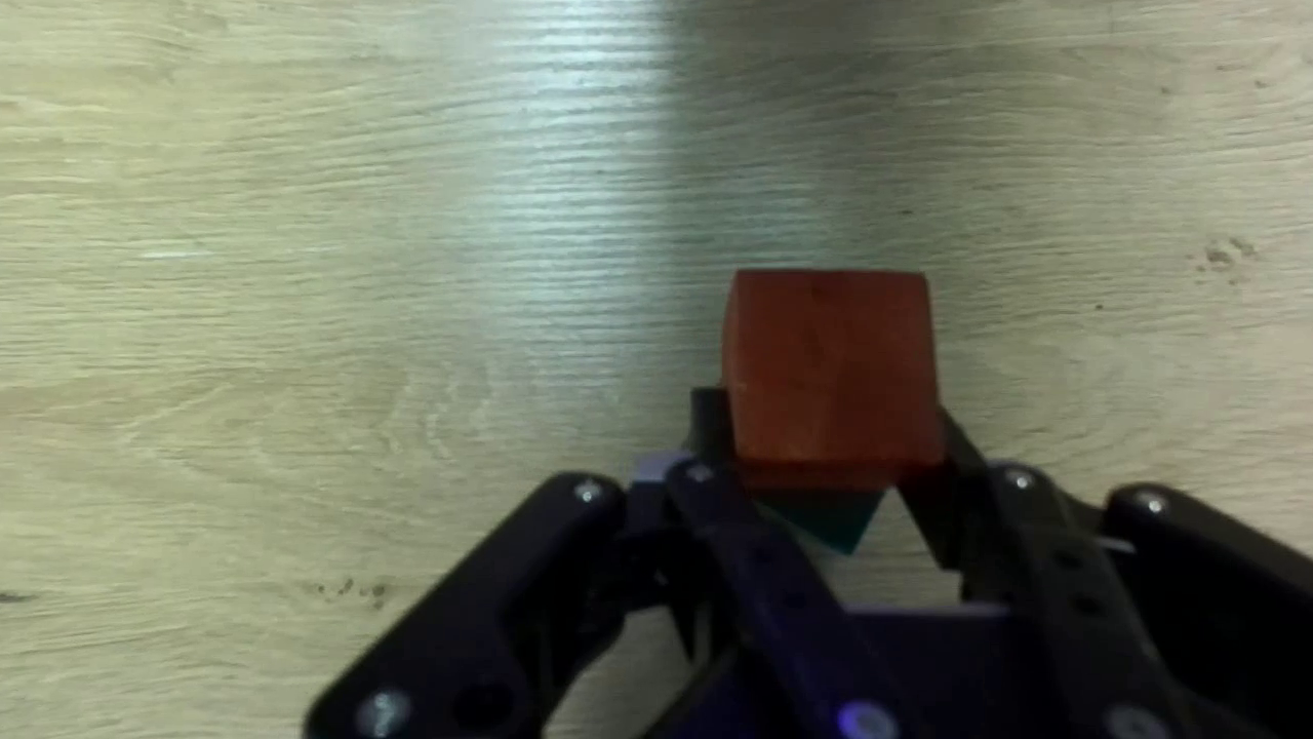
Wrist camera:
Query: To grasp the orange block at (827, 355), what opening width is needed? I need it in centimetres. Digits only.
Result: 4.1
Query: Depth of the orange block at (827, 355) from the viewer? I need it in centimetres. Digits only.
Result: 14.7
